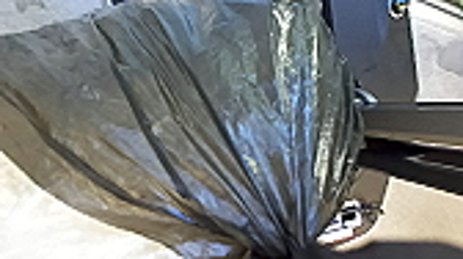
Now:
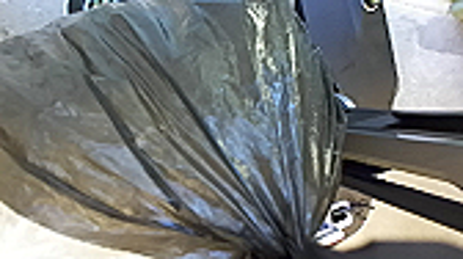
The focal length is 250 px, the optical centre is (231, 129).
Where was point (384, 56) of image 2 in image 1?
[406, 64]
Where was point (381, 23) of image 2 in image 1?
[406, 31]
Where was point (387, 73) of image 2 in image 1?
[408, 79]
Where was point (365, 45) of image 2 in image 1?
[388, 50]
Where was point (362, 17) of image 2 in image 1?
[387, 24]
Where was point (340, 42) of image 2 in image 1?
[364, 45]
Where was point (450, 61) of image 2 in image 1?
out of view
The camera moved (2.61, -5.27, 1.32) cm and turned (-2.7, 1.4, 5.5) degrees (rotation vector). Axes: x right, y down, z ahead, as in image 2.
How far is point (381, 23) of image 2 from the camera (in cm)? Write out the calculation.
Match in image 1: (406, 31)
Lens distortion: small
With the camera's turn undone = (406, 31) rotated by (2.7, -1.4, -5.5) degrees = (390, 3)
Parallax in y = 3 - 23 = -20 px
Pixels from centre = 3 - 129 = -126 px
Depth = (focal length × move down - pixels from centre × move ahead) / parallax = (250 × (-5.27) - (-126) × 1.32) / (-20) = (-1317.5 - (-166.32)) / (-20) = -1151.18 / (-20) = 57.6 cm
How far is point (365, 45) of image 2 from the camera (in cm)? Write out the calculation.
Match in image 1: (388, 50)
Lens distortion: small
With the camera's turn undone = (388, 50) rotated by (2.7, -1.4, -5.5) degrees = (373, 24)
Parallax in y = 24 - 45 = -21 px
Pixels from centre = 24 - 129 = -105 px
Depth = (focal length × move down - pixels from centre × move ahead) / parallax = (250 × (-5.27) - (-105) × 1.32) / (-21) = (-1317.5 - (-138.6)) / (-21) = -1178.9 / (-21) = 56.1 cm
